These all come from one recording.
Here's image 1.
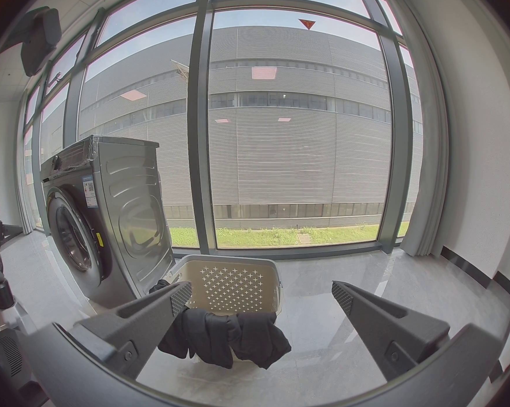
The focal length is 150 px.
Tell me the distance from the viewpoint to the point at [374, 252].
roughly 1049 millimetres
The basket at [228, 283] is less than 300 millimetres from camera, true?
no
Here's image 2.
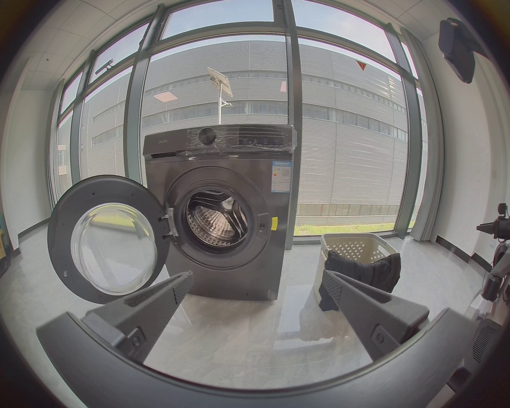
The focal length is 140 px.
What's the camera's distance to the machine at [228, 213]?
roughly 551 millimetres
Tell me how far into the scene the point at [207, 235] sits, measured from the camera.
roughly 607 millimetres
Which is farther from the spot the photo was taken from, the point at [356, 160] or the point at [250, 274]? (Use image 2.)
the point at [356, 160]
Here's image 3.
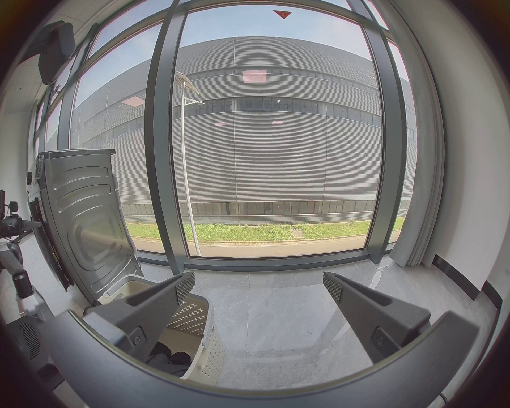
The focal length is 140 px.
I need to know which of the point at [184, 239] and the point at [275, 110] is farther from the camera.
the point at [184, 239]
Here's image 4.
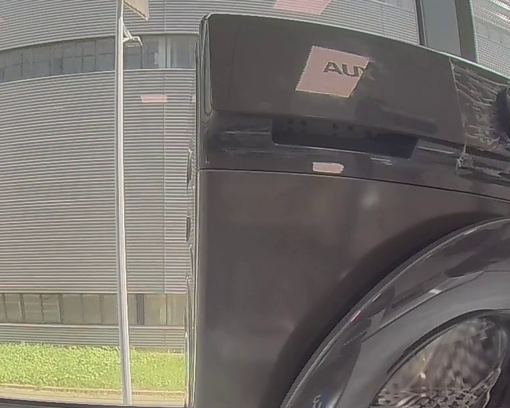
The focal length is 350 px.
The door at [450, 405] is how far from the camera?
roughly 385 millimetres
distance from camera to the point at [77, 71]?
roughly 846 millimetres
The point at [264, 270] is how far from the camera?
roughly 263 millimetres
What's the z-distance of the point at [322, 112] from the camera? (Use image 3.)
roughly 675 millimetres
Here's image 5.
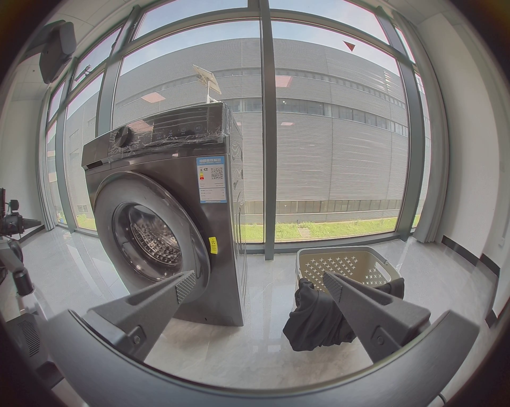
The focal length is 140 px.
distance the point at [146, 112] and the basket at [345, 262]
roughly 1659 millimetres
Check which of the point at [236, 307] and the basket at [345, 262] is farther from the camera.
the basket at [345, 262]
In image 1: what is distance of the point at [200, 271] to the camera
roughly 572 millimetres
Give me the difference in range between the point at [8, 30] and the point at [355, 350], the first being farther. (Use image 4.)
roughly 550 millimetres
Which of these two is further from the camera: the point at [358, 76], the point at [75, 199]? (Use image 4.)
the point at [75, 199]
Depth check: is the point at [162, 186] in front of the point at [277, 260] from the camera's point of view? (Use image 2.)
yes
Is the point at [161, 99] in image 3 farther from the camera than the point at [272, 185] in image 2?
yes
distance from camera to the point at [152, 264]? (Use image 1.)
roughly 617 millimetres
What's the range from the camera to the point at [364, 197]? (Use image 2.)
roughly 1155 millimetres
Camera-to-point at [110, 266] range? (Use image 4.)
roughly 866 millimetres
